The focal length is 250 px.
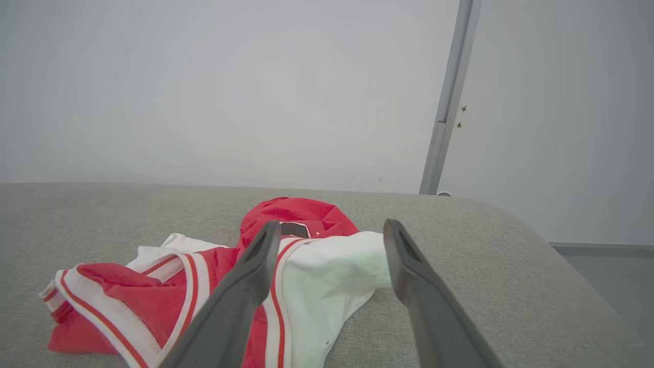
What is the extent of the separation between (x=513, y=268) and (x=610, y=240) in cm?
79.4

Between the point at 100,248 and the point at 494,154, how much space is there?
2.580ft

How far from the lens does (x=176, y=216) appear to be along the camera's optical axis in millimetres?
352

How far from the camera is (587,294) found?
0.259 metres

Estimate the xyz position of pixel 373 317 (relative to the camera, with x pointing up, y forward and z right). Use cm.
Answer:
(-12.0, 22.4, 4.2)

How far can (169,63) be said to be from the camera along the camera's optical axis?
1.714 ft

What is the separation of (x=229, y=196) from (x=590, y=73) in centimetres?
80.7

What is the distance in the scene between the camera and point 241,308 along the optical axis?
71 mm

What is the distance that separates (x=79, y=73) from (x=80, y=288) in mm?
592

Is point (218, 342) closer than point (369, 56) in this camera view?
Yes

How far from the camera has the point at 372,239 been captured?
0.567 feet

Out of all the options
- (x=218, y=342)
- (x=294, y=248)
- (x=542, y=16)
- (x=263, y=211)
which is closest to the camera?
(x=218, y=342)

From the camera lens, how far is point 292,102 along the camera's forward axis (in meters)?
0.550

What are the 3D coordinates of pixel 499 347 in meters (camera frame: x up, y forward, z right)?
(-0.137, 0.205, 0.144)

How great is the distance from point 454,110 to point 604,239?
0.659 meters

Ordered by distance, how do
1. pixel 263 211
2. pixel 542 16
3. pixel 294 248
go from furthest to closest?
pixel 542 16 > pixel 263 211 > pixel 294 248

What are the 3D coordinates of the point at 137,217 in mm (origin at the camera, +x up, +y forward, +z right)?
(-50, 351, -263)

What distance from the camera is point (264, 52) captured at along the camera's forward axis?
50.9cm

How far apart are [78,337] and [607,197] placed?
1092mm

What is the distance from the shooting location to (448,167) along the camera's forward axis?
2.151ft

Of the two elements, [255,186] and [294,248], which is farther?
[255,186]

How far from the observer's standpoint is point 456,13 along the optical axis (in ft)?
1.543

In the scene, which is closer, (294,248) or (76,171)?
(294,248)
